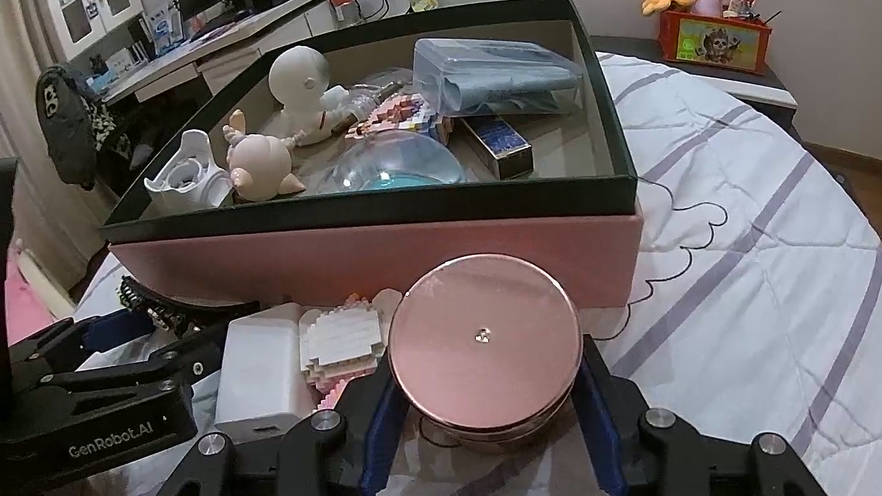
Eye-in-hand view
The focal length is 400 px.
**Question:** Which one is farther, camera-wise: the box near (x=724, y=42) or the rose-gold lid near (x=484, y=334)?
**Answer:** The box.

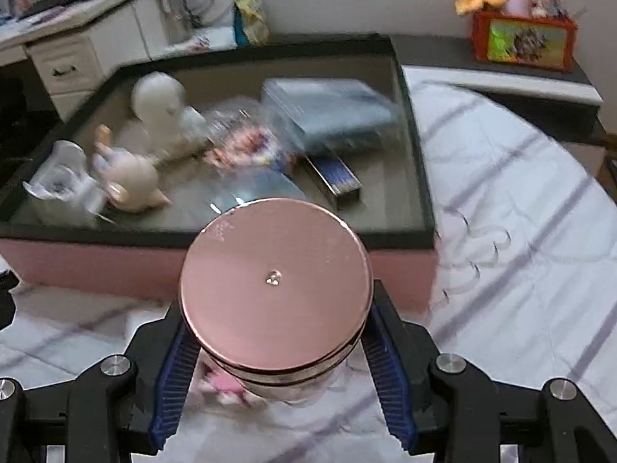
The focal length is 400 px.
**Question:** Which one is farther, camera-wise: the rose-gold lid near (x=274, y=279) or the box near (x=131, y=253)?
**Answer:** The box.

